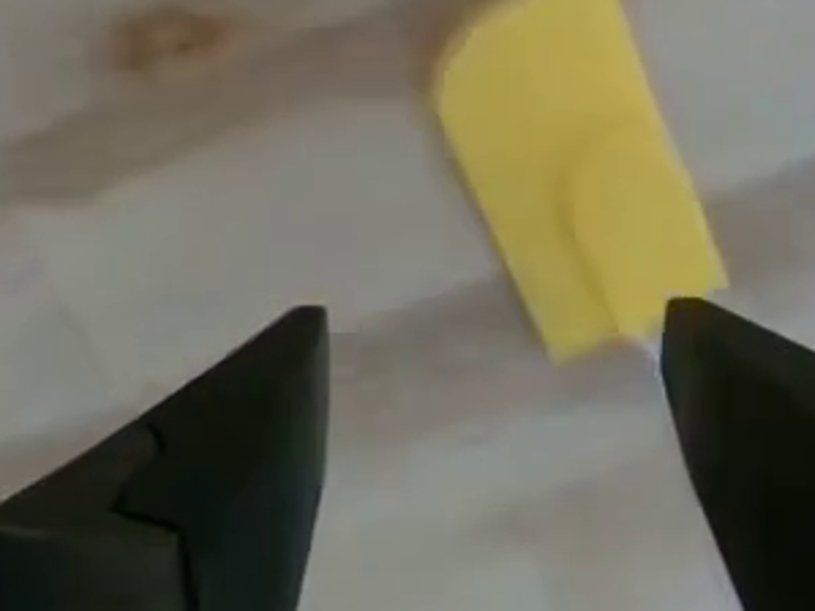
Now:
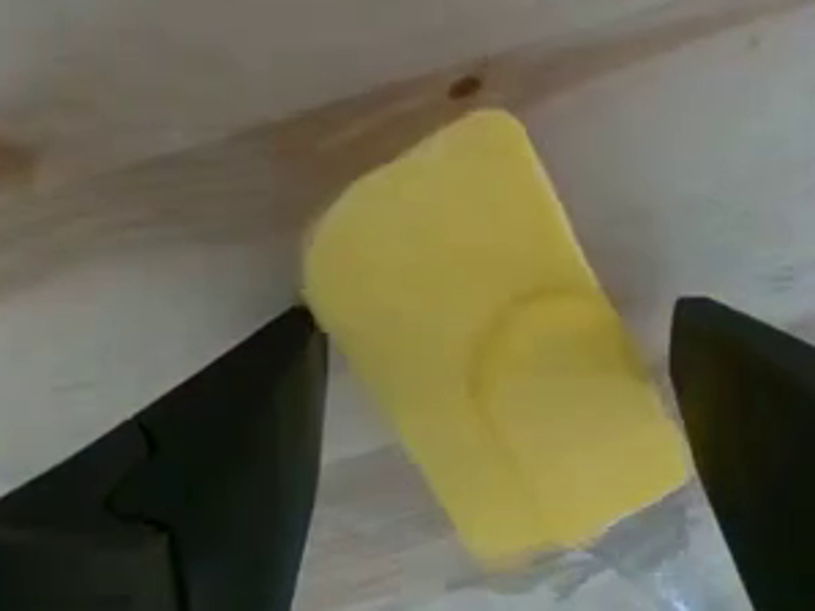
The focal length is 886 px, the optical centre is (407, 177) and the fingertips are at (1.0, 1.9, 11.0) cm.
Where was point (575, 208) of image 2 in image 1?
[645, 54]
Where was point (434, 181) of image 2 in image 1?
[540, 26]
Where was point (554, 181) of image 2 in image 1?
[632, 27]
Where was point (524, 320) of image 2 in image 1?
[601, 150]
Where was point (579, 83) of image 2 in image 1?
out of view
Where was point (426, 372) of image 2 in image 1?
[529, 195]
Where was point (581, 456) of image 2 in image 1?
[647, 261]
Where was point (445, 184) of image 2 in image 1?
[547, 33]
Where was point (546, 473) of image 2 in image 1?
[621, 275]
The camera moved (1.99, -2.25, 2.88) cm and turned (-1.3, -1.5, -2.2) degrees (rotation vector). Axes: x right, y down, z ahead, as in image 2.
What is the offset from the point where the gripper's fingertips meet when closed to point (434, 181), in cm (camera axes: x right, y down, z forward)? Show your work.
Same point in image 1: (540, 26)
Lens distortion: small
Corrected for the turn = (540, 26) rotated by (1.3, 1.5, 2.2) degrees = (571, 10)
Shift in y = 10 − 181 = -171 px
Pixels from centre = 10 − 177 = -167 px
Depth = (focal length × move down − pixels from centre × move ahead) / shift = (886 × (-2.25) − (-167) × 2.88) / (-171) = (-1993.5 − (-480.96)) / (-171) = -1512.54 / (-171) = 8.8 cm
Right of the camera = (x − centre x) × depth / focal length = (434 − 407) × 8.8 / 886 = 0.3 cm
Down from the camera = (y − centre y) × depth / focal length = (181 − 177) × 8.8 / 886 = 0.0 cm
From the fingertips = (right, down, depth) − fingertips = (0.3, 0.0, 8.8) − (1.0, 1.9, 11.0) = (-0.7, -1.9, -2.2) cm
Between the fingers? no
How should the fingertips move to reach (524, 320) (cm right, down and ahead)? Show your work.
Same point in image 1: (601, 150)
Lens distortion: small
Corrected for the turn = (601, 150) rotated by (1.3, 1.5, 2.2) degrees = (627, 138)
Shift in y = 138 − 320 = -182 px
Pixels from centre = 138 − 177 = -39 px
Depth = (focal length × move down − pixels from centre × move ahead) / shift = (886 × (-2.25) − (-39) × 2.88) / (-182) = (-1993.5 − (-112.32)) / (-182) = -1881.18 / (-182) = 10.3 cm
Right of the camera = (x − centre x) × depth / focal length = (524 − 407) × 10.3 / 886 = 1.4 cm
Down from the camera = (y − centre y) × depth / focal length = (320 − 177) × 10.3 / 886 = 1.7 cm
From the fingertips = (right, down, depth) − fingertips = (1.4, 1.7, 10.3) − (1.0, 1.9, 11.0) = (0.4, -0.2, -0.7) cm
Between the fingers? yes
